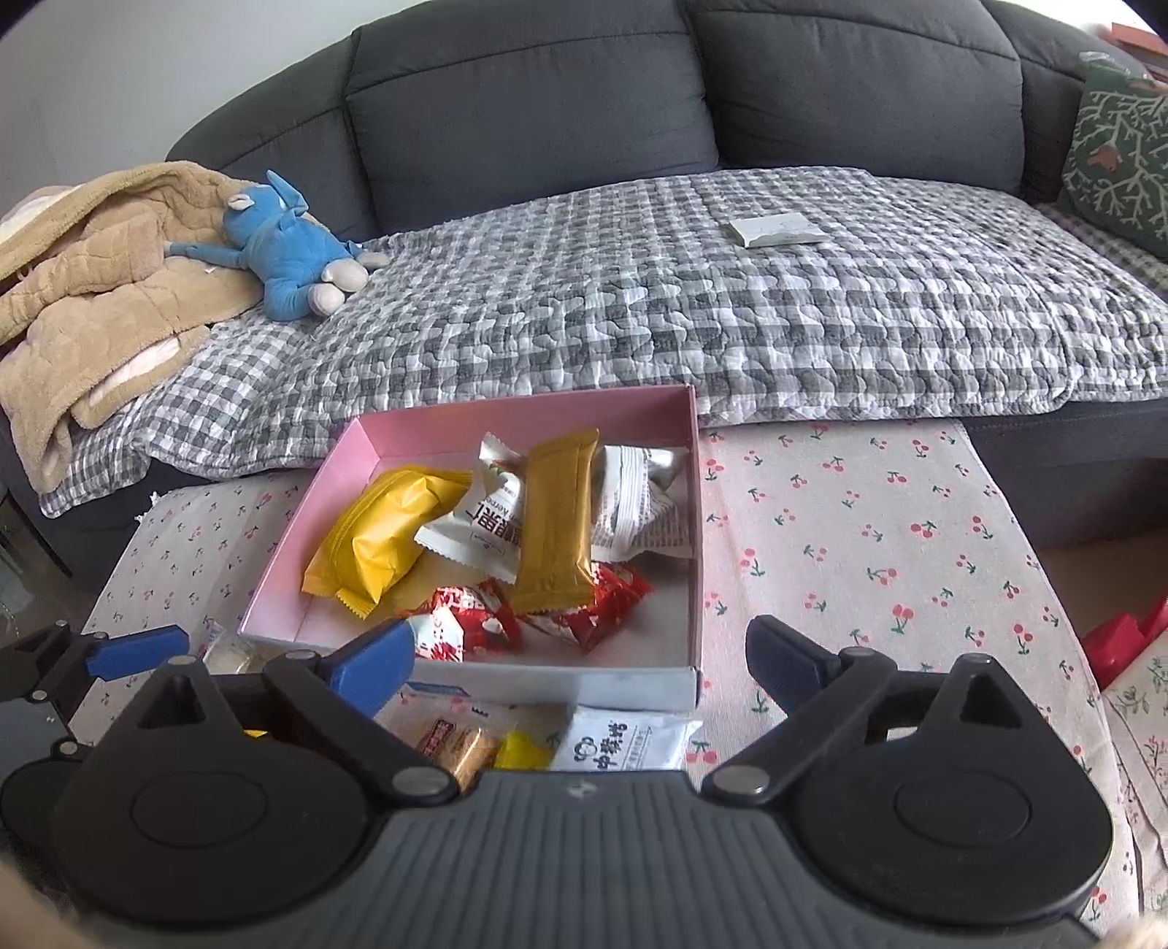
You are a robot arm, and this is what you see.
<question>need width of the yellow packet seen at (371, 548)</question>
<answer>5.1 centimetres.</answer>
<question>Could you work out the distance between the yellow packet seen at (371, 548) and the pink box seen at (439, 433)?</question>
<answer>12.2 centimetres.</answer>
<question>depth check: the red snack packet seen at (622, 588) vs the pink box, which is farther</question>
<answer>The pink box.</answer>
